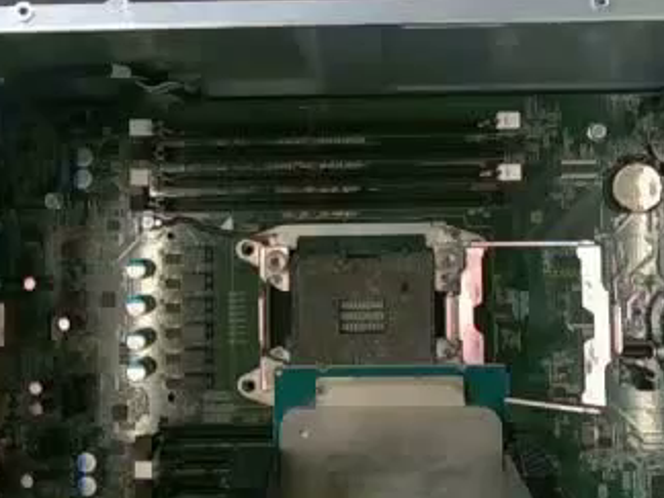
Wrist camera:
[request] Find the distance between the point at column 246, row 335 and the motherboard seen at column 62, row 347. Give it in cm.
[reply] They're about 8 cm apart.
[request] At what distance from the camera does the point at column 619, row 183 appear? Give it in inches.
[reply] 13 in from the camera.
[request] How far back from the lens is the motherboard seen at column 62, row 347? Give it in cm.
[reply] Somewhere near 34 cm.
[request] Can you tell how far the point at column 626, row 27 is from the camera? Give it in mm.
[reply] The point at column 626, row 27 sits about 194 mm away.
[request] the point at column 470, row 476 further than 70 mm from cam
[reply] yes
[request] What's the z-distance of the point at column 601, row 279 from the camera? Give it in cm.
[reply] 33 cm, roughly.
